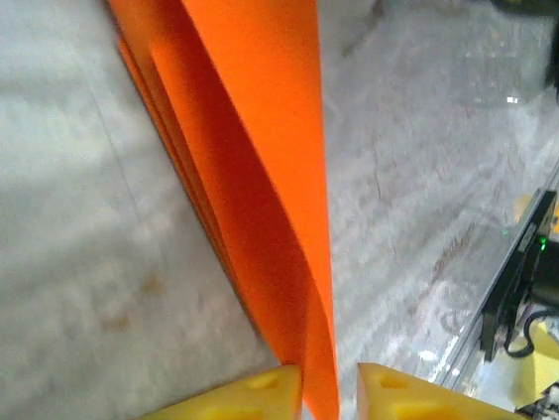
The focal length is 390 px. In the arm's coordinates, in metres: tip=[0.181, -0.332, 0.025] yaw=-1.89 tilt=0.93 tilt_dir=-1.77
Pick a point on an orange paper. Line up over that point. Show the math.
Orange paper: pixel (225, 71)
Spot straight below the gripper: (315, 379)
Offset right in the picture ≈ -0.018 m
Offset up in the picture ≈ 0.069 m
Picture right, in the arm's axes = (cos(yaw), sin(yaw)) = (cos(-1.89), sin(-1.89)) = (-0.314, -0.949)
Picture up, in the arm's axes = (-sin(yaw), cos(yaw)) = (0.949, -0.314)
Move = offset right * picture right + offset up * picture up = -0.018 * (-0.314, -0.949) + 0.069 * (0.949, -0.314) = (0.071, -0.005) m
New position = tip + move = (0.181, -0.332) + (0.071, -0.005) = (0.252, -0.337) m
Distance to move = sqrt(0.071^2 + (-0.005)^2) = 0.071 m
Lined up to begin with (within 0.02 m)? 0.071 >= 0.02, so no
